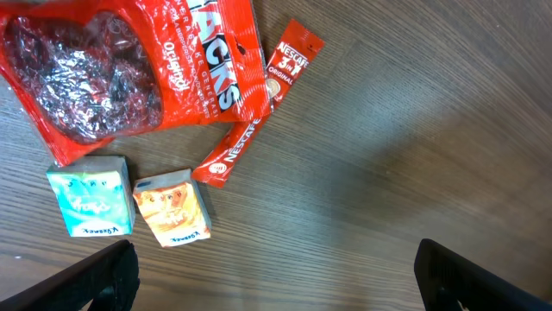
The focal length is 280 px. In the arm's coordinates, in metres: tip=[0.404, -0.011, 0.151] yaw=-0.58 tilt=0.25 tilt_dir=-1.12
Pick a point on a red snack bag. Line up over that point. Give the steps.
Red snack bag: pixel (122, 67)
Spot straight below the gripper: (236, 98)
Gap right in the picture ≈ -0.067 m
Gap up in the picture ≈ 0.033 m
Picture right, in the arm's axes = (cos(yaw), sin(yaw)) = (cos(-0.58), sin(-0.58)) = (0.836, -0.548)
Picture up, in the arm's axes = (-sin(yaw), cos(yaw)) = (0.548, 0.836)
Move = gap right × picture right + gap up × picture up = -0.067 × (0.836, -0.548) + 0.033 × (0.548, 0.836) = (-0.038, 0.064) m
Goal = tip + move = (0.404, -0.011) + (-0.038, 0.064) = (0.366, 0.053) m
Distance to move = √((-0.038)² + 0.064²) = 0.074 m
Lined up before the move (within 0.02 m)? 0.074 ≥ 0.02, so no
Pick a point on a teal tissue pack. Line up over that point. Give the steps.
Teal tissue pack: pixel (90, 184)
Spot straight below the gripper: (236, 98)
Gap right in the picture ≈ -0.118 m
Gap up in the picture ≈ -0.059 m
Picture right, in the arm's axes = (cos(yaw), sin(yaw)) = (cos(-0.58), sin(-0.58)) = (0.836, -0.548)
Picture up, in the arm's axes = (-sin(yaw), cos(yaw)) = (0.548, 0.836)
Move = gap right × picture right + gap up × picture up = -0.118 × (0.836, -0.548) + (-0.059) × (0.548, 0.836) = (-0.131, 0.015) m
Goal = tip + move = (0.404, -0.011) + (-0.131, 0.015) = (0.273, 0.004) m
Distance to move = √((-0.131)² + 0.015²) = 0.132 m
Lined up before the move (within 0.02 m)? 0.132 ≥ 0.02, so no
